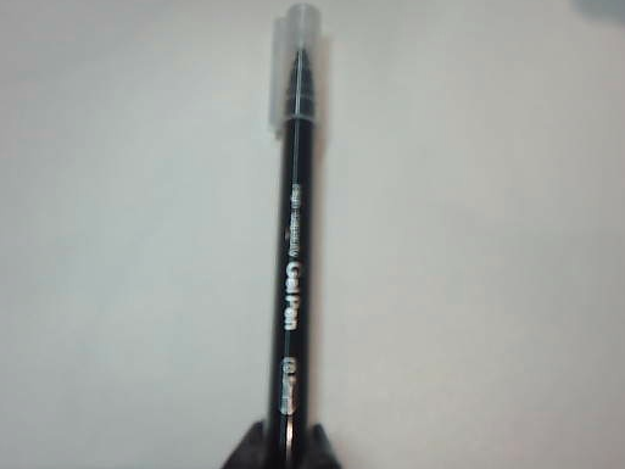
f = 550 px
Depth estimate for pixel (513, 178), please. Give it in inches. It's roughly 5.1 in from the lens.
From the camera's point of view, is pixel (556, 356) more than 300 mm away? No.
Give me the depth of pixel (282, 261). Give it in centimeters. Depth: 12.0 cm.
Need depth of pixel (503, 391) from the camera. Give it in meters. It's 0.111 m away.
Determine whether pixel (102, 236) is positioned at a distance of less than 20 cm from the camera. Yes.
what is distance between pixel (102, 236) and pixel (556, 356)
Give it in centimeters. ~10.1 cm
